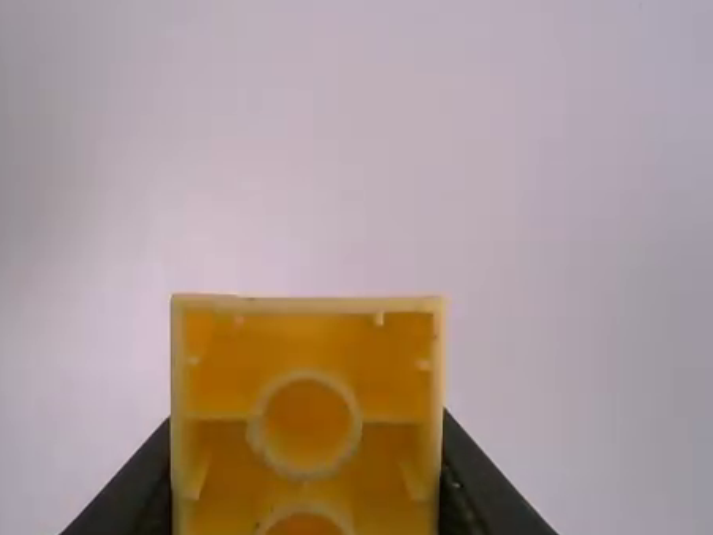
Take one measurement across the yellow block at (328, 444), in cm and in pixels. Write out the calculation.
Real size ≈ 3.3 cm
Endpoints: (171, 444), (440, 444)
Size in the image = 440 − 171 = 269 px
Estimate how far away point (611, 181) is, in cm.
33.9
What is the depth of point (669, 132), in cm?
36.0
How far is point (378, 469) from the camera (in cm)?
6.7
